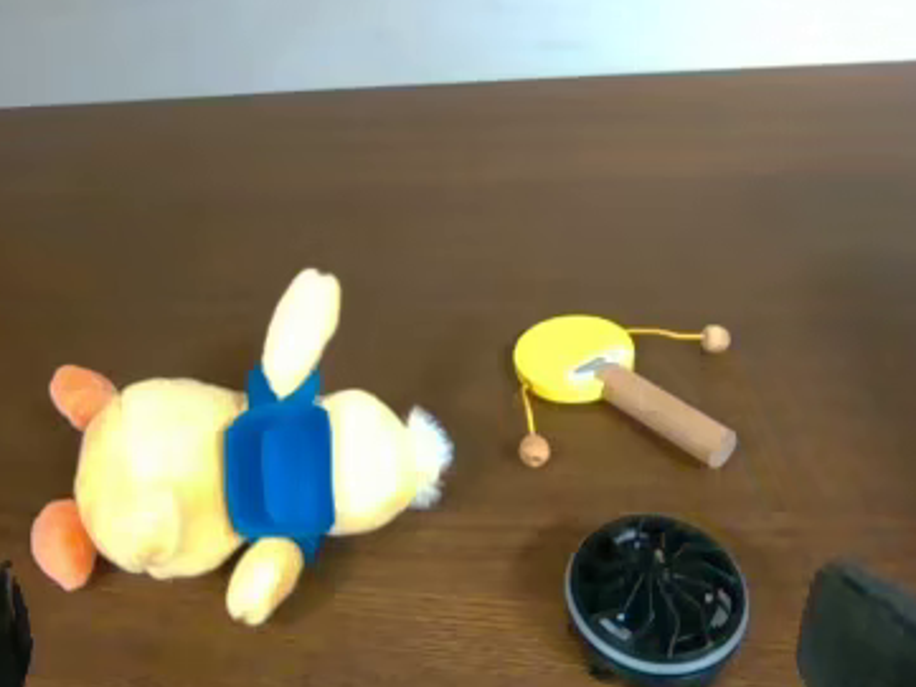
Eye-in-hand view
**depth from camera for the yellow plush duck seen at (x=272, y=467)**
10.3 inches

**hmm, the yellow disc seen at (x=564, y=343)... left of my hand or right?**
right

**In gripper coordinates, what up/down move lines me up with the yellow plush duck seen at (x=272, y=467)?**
down 3.3 inches

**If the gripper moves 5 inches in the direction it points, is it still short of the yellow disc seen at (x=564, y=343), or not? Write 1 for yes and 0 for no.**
1

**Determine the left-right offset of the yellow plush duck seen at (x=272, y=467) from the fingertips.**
left 1.8 inches

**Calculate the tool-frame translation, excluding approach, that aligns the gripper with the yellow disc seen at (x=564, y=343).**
right 2.4 inches / down 3.5 inches

